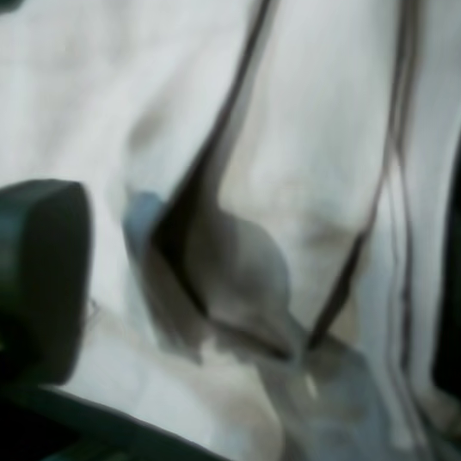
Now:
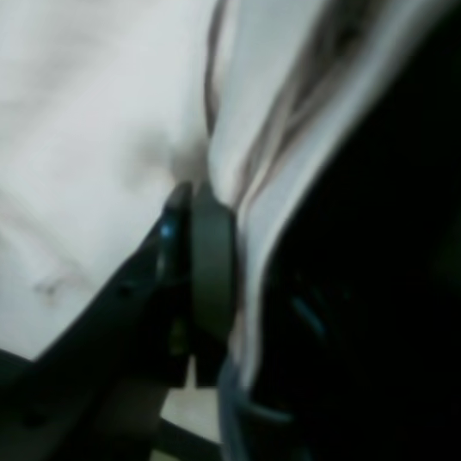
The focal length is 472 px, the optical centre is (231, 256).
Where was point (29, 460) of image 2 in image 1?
on the gripper
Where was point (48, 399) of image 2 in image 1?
on the gripper
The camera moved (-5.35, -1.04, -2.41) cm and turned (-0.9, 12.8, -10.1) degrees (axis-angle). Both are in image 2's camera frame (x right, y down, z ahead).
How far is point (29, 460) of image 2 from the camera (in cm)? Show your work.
In image 1: it moves with the camera, so can't triangulate
Estimated depth ≈ 5.0 cm
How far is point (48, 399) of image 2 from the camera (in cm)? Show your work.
In image 1: it moves with the camera, so can't triangulate
Estimated depth ≈ 6.0 cm
